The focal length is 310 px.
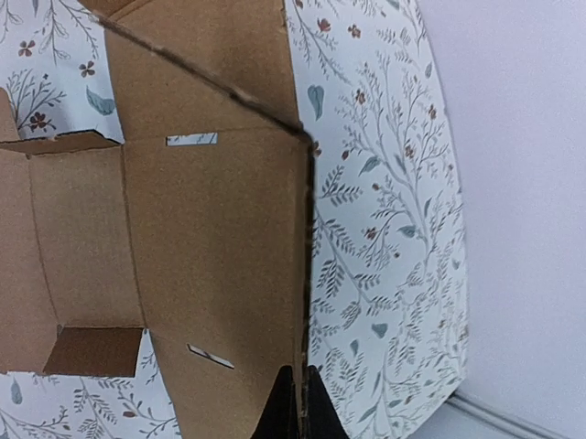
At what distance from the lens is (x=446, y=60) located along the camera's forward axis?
0.343 meters

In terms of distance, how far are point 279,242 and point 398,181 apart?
25.6 centimetres

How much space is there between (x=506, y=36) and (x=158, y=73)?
36.9cm

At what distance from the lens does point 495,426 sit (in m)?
0.414

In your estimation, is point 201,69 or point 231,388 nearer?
point 201,69

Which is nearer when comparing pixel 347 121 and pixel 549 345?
pixel 347 121

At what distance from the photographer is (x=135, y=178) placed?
141 millimetres

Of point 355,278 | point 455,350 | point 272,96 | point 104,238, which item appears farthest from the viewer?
point 455,350

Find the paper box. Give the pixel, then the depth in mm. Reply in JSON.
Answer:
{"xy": [210, 246], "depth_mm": 125}

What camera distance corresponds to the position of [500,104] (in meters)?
0.307

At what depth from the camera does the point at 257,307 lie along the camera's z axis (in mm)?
118

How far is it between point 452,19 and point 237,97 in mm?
368

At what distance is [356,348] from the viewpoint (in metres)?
0.322

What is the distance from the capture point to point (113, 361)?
0.438 feet

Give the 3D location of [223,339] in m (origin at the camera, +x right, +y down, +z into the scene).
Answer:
(-0.032, 0.056, 0.133)

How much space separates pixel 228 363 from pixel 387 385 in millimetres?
316

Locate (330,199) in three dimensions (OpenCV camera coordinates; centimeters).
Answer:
(3.3, -1.6, 28.3)

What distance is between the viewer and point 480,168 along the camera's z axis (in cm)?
36.3
